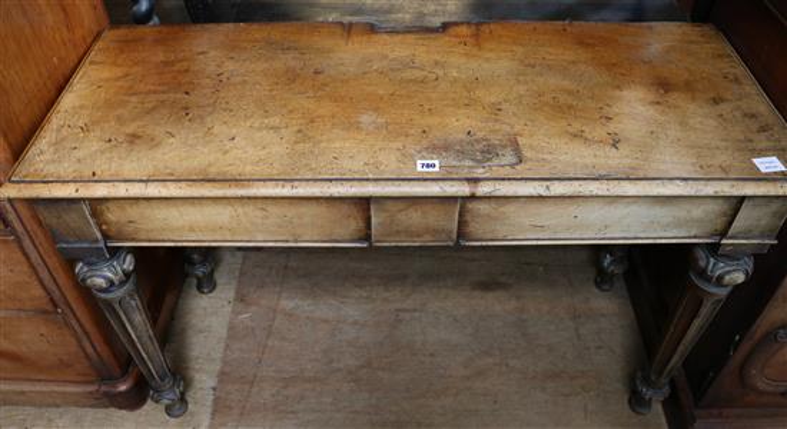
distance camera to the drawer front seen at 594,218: 1.51 m
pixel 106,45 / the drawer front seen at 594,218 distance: 0.89 m
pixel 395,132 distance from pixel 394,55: 0.22 m
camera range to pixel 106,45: 1.72 m
